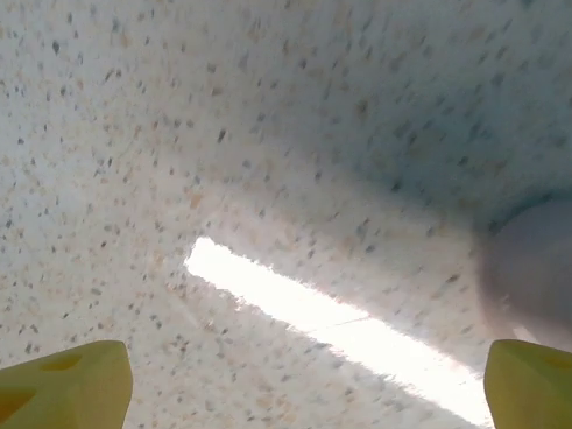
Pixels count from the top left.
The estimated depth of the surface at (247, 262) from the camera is 16 centimetres.
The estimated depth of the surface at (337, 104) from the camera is 14 centimetres.
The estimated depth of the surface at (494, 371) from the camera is 9 centimetres.
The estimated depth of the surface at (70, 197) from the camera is 18 centimetres.
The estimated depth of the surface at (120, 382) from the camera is 9 centimetres.
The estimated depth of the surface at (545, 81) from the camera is 12 centimetres.
